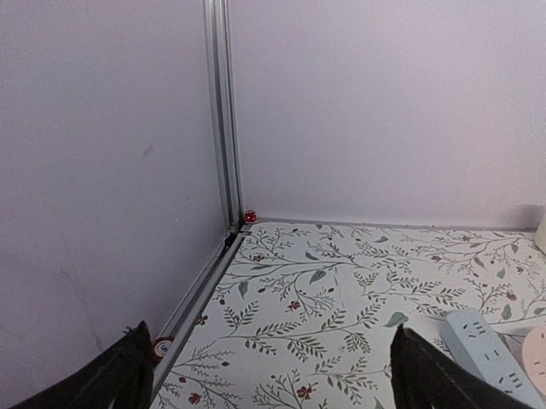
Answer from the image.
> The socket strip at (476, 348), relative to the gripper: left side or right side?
right
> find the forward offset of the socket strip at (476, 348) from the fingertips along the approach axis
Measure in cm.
5.8 centimetres
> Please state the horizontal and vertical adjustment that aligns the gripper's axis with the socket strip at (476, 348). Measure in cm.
18.9 centimetres to the right, then 12.1 centimetres down
